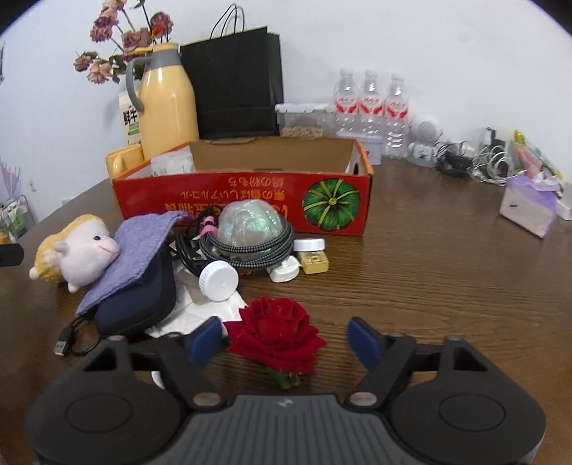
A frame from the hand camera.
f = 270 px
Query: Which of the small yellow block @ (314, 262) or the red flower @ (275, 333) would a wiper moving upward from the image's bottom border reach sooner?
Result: The red flower.
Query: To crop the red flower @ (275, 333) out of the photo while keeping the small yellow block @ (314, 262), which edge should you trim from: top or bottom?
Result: Bottom.
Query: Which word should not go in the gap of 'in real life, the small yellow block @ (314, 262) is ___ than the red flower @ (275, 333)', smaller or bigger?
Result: Bigger.
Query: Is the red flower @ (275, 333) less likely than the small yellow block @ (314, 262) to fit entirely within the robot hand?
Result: Yes.
